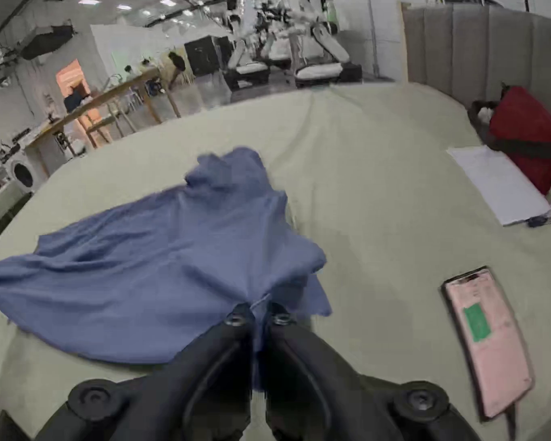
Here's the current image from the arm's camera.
<question>Between the point at <203, 263> and the point at <205, 267>, how far is it? [cm] Number only.</question>
<answer>0.7</answer>
<question>Please tell me the depth of the point at <178, 295> as seen from the camera. [cm] Number only.</question>
<answer>20.1</answer>
<question>Figure out whether the point at <362, 108> or the point at <361, 320> is nearer the camera.</question>
<answer>point at <361, 320></answer>
